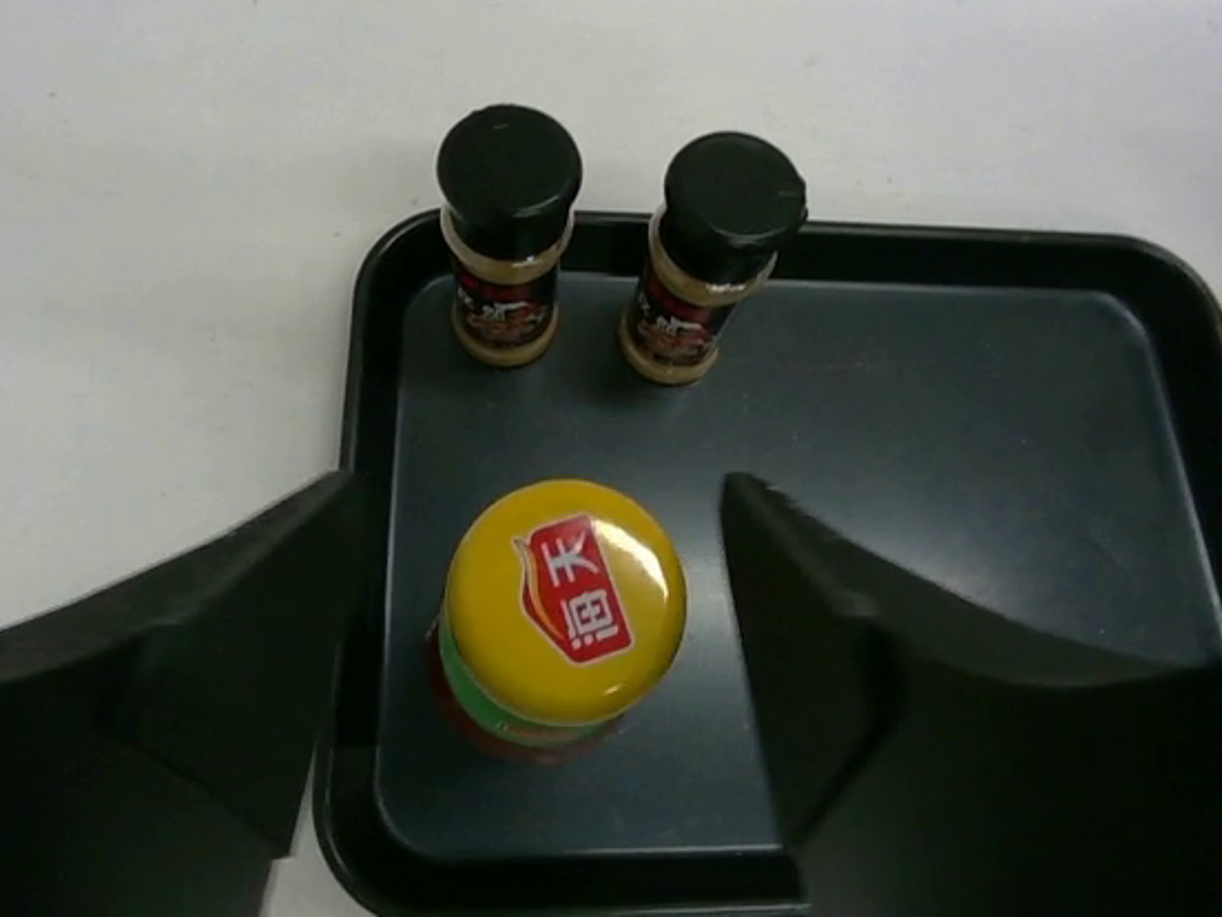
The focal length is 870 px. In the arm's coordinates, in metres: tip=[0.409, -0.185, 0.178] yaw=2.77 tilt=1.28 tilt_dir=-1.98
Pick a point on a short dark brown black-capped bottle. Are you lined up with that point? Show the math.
Short dark brown black-capped bottle: at (722, 224)
Spot straight below the gripper: (532, 513)
Gap right in the image ≈ 0.054 m
Gap up in the image ≈ 0.095 m
Image right, in the arm's axes = (cos(yaw), sin(yaw)) = (cos(2.77), sin(2.77)) = (-0.932, 0.363)
Image up, in the arm's axes = (-sin(yaw), cos(yaw)) = (-0.363, -0.932)
Move = gap right × image right + gap up × image up = 0.054 × (-0.932, 0.363) + 0.095 × (-0.363, -0.932) = (-0.085, -0.069) m
Target = tip + move = (0.409, -0.185) + (-0.085, -0.069) = (0.324, -0.254) m
Distance to move = √((-0.085)² + (-0.069)²) = 0.109 m
Lined up (within 0.02 m)? 0.109 ≥ 0.02, so no
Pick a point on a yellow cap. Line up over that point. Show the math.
Yellow cap: at (565, 601)
Spot straight below the gripper: (532, 513)
Gap right in the image ≈ 0.006 m
Gap up in the image ≈ -0.016 m
Image right, in the arm's axes = (cos(yaw), sin(yaw)) = (cos(2.77), sin(2.77)) = (-0.932, 0.363)
Image up, in the arm's axes = (-sin(yaw), cos(yaw)) = (-0.363, -0.932)
Move = gap right × image right + gap up × image up = 0.006 × (-0.932, 0.363) + (-0.016) × (-0.363, -0.932) = (0.000, 0.017) m
Target = tip + move = (0.409, -0.185) + (0.000, 0.017) = (0.409, -0.168) m
Distance to move = √(0.000² + 0.017²) = 0.017 m
Already lined up (within 0.02 m)? 0.017 < 0.02, so yes
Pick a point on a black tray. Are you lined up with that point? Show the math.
Black tray: at (1008, 408)
Spot straight below the gripper: (532, 513)
Gap right in the image ≈ 0.201 m
Gap up in the image ≈ 0.087 m
Image right, in the arm's axes = (cos(yaw), sin(yaw)) = (cos(2.77), sin(2.77)) = (-0.932, 0.363)
Image up, in the arm's axes = (-sin(yaw), cos(yaw)) = (-0.363, -0.932)
Move = gap right × image right + gap up × image up = 0.201 × (-0.932, 0.363) + 0.087 × (-0.363, -0.932) = (-0.219, -0.008) m
Target = tip + move = (0.409, -0.185) + (-0.219, -0.008) = (0.190, -0.193) m
Distance to move = √((-0.219)² + (-0.008)²) = 0.219 m
Lined up (within 0.02 m)? 0.219 ≥ 0.02, so no
